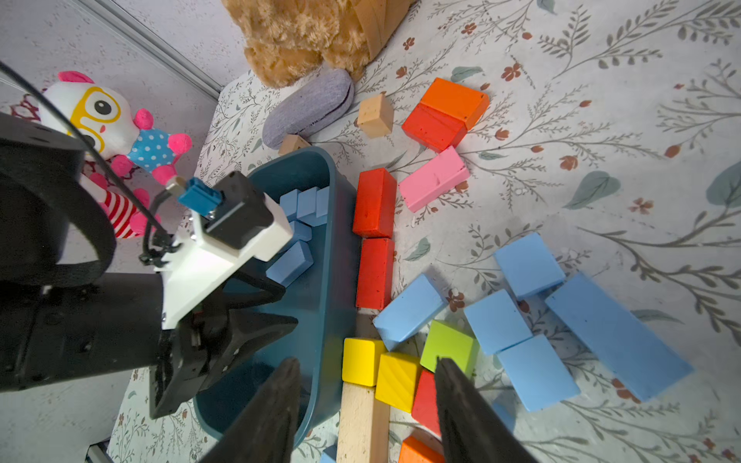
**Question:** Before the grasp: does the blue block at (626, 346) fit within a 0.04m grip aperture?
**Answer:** yes

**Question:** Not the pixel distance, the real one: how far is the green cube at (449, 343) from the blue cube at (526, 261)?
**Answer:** approximately 0.071m

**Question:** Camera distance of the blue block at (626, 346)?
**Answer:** approximately 0.143m

